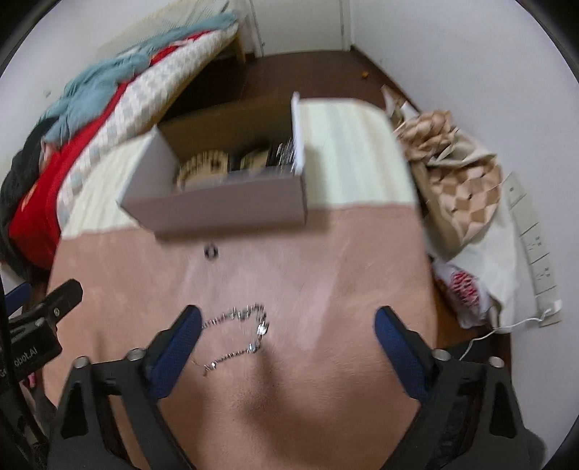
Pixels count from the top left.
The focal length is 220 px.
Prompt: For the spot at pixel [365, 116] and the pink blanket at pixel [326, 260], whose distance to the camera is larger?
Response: The spot at pixel [365, 116].

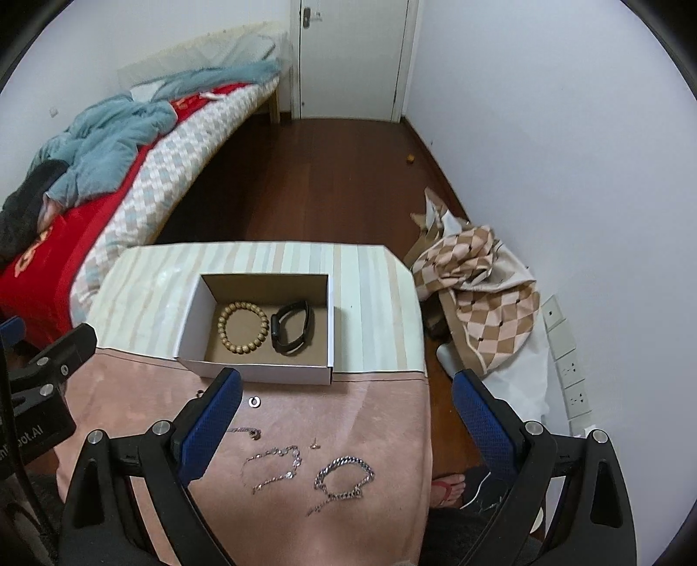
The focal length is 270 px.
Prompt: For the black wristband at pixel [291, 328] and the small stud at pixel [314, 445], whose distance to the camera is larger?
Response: The black wristband.

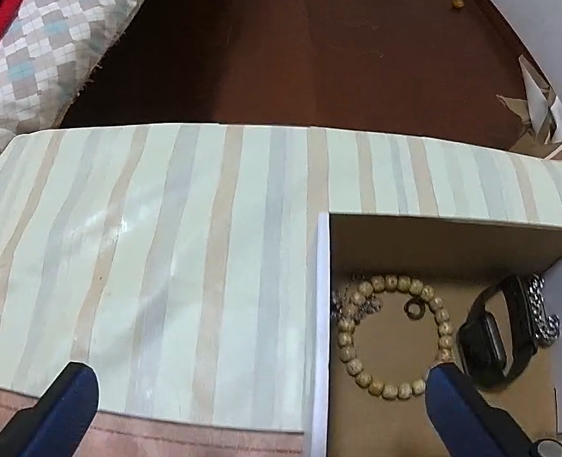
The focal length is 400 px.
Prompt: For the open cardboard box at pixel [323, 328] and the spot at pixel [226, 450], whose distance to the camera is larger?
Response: The spot at pixel [226, 450].

